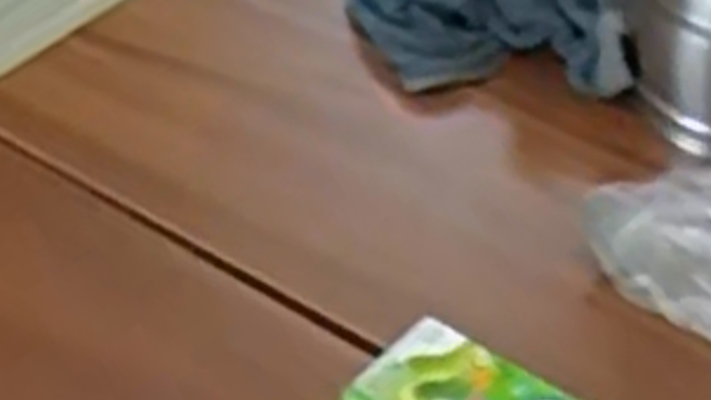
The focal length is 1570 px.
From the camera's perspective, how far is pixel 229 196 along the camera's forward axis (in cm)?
91.8

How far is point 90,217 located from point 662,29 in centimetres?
34.1

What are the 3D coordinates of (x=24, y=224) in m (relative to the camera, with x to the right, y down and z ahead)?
(-0.181, 0.013, 0.876)

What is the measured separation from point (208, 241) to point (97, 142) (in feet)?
0.313

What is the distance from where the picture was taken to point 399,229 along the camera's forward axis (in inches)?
35.29

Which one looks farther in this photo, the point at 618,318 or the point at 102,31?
the point at 102,31

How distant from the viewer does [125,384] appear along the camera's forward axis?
2.616 ft

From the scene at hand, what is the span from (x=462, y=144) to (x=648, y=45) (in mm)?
124

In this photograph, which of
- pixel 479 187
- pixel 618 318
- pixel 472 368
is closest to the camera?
pixel 472 368

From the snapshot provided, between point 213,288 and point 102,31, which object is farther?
point 102,31

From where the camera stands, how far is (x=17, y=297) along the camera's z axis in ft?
2.754

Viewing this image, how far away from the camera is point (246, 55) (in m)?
0.970

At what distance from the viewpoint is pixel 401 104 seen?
3.094 ft

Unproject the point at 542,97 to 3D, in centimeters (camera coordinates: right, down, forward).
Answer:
(11.2, -6.2, 93.6)

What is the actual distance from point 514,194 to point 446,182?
0.135 feet

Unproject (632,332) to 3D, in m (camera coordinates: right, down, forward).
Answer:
(0.142, 0.068, 0.798)

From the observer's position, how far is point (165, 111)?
95.0 centimetres

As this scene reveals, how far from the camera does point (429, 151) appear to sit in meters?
0.926

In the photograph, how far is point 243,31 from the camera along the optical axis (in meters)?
0.981

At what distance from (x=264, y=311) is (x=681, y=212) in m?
0.228

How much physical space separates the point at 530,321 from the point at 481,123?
15.2cm

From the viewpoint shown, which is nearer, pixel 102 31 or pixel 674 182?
pixel 674 182

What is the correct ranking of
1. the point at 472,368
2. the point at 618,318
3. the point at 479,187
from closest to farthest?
1. the point at 472,368
2. the point at 618,318
3. the point at 479,187
